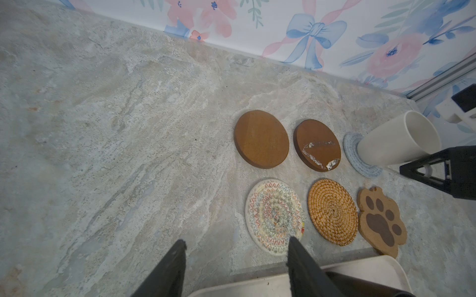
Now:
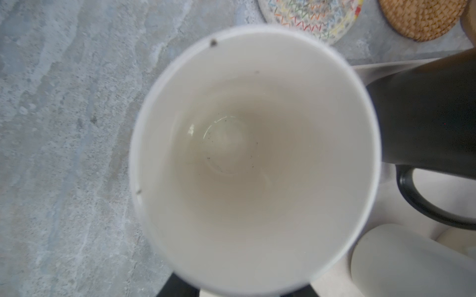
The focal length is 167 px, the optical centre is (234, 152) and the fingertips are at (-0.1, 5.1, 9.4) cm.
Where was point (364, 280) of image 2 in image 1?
out of view
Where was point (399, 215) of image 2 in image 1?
out of view
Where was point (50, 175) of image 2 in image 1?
out of view
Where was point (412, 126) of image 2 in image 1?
out of view
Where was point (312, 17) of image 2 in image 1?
[278, 235]
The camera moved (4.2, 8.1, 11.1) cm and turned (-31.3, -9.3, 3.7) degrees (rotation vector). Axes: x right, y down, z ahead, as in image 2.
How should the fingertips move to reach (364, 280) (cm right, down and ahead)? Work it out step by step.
In image 1: out of view, so can't triangulate
Depth ≈ 16.7 cm
Right of the camera ≈ 13.1 cm
Down from the camera ≈ 12.0 cm
Offset = (right, down, depth) - fingertips = (13.1, 12.0, 16.7) - (-0.1, 5.1, 9.4) = (13.2, 6.9, 7.3) cm
Would the fingertips close on that exact spot? no
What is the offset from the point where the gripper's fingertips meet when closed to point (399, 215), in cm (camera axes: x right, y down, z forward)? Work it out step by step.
In image 1: out of view, so can't triangulate
Depth ≈ 19.0 cm
Right of the camera ≈ 18.8 cm
Down from the camera ≈ 6.7 cm
Offset = (right, down, depth) - fingertips = (18.8, 6.7, 19.0) - (-0.1, 5.1, 9.4) = (18.9, 1.6, 9.6) cm
Would the fingertips close on that exact spot? no
